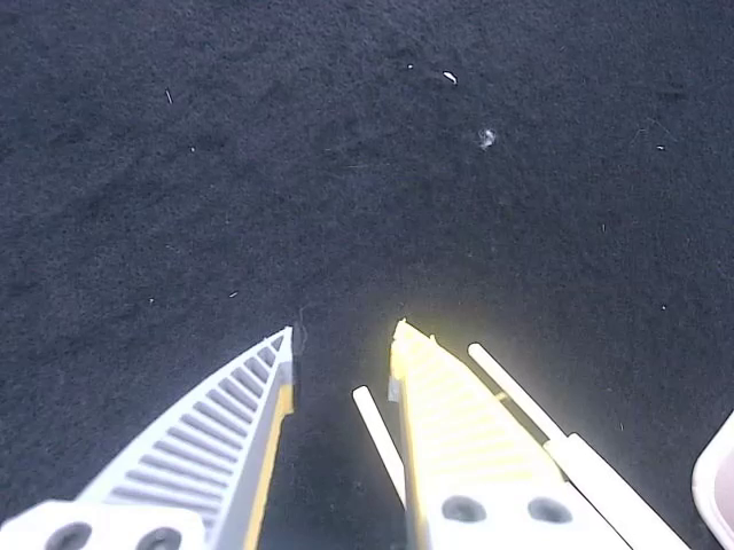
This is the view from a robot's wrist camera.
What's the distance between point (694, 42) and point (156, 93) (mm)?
290 mm
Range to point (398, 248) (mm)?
206 mm
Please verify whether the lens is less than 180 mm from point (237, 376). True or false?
True
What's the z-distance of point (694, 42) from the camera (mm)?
293 mm
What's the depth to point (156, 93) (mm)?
195 mm
